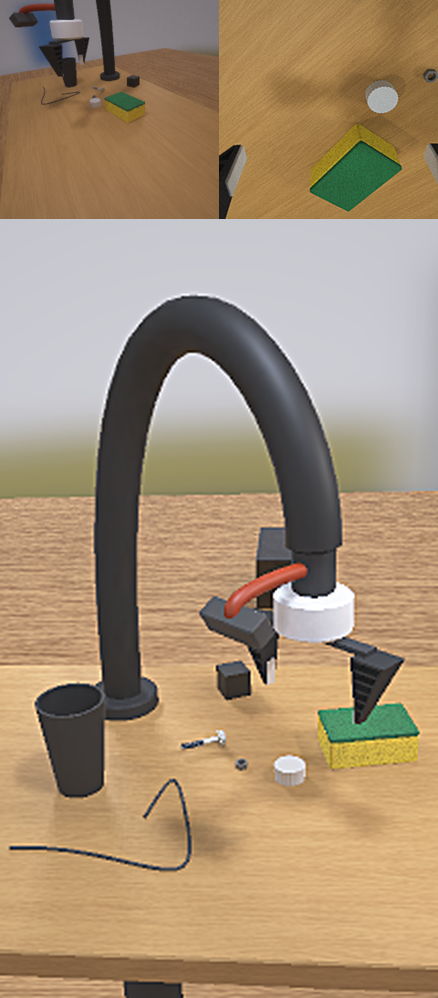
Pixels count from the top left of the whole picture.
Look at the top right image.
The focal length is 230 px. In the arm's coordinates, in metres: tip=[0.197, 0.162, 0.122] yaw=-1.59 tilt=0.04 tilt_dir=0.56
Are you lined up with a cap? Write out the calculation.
Cap: at (381, 96)
Where the gripper would land: (331, 70)
Gap right in the picture ≈ 0.054 m
Gap up in the picture ≈ -0.024 m
Picture right, in the arm's axes = (cos(yaw), sin(yaw)) = (cos(-1.59), sin(-1.59)) = (-0.019, -1.000)
Picture up, in the arm's axes = (-sin(yaw), cos(yaw)) = (1.000, -0.019)
Move = gap right * picture right + gap up * picture up = 0.054 * (-0.019, -1.000) + (-0.024) * (1.000, -0.019) = (-0.025, -0.054) m
Goal = tip + move = (0.197, 0.162) + (-0.025, -0.054) = (0.172, 0.108) m
Length of the move = sqrt((-0.025)^2 + (-0.054)^2) = 0.060 m
Lined up (within 0.02 m)? 0.060 >= 0.02, so no
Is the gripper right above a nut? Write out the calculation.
Nut: at (431, 78)
Where the gripper would land: (331, 70)
Gap right in the picture ≈ 0.110 m
Gap up in the picture ≈ -0.008 m
Picture right, in the arm's axes = (cos(yaw), sin(yaw)) = (cos(-1.59), sin(-1.59)) = (-0.019, -1.000)
Picture up, in the arm's axes = (-sin(yaw), cos(yaw)) = (1.000, -0.019)
Move = gap right * picture right + gap up * picture up = 0.110 * (-0.019, -1.000) + (-0.008) * (1.000, -0.019) = (-0.010, -0.110) m
Goal = tip + move = (0.197, 0.162) + (-0.010, -0.110) = (0.187, 0.052) m
Length of the move = sqrt((-0.010)^2 + (-0.110)^2) = 0.110 m
Lined up (within 0.02 m)? 0.110 >= 0.02, so no
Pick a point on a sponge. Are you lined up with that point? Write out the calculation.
Sponge: at (353, 168)
Where the gripper would land: (331, 70)
Gap right in the picture ≈ 0.027 m
Gap up in the picture ≈ -0.107 m
Picture right, in the arm's axes = (cos(yaw), sin(yaw)) = (cos(-1.59), sin(-1.59)) = (-0.019, -1.000)
Picture up, in the arm's axes = (-sin(yaw), cos(yaw)) = (1.000, -0.019)
Move = gap right * picture right + gap up * picture up = 0.027 * (-0.019, -1.000) + (-0.107) * (1.000, -0.019) = (-0.108, -0.025) m
Goal = tip + move = (0.197, 0.162) + (-0.108, -0.025) = (0.089, 0.137) m
Length of the move = sqrt((-0.108)^2 + (-0.025)^2) = 0.111 m
Lined up (within 0.02 m)? 0.111 >= 0.02, so no
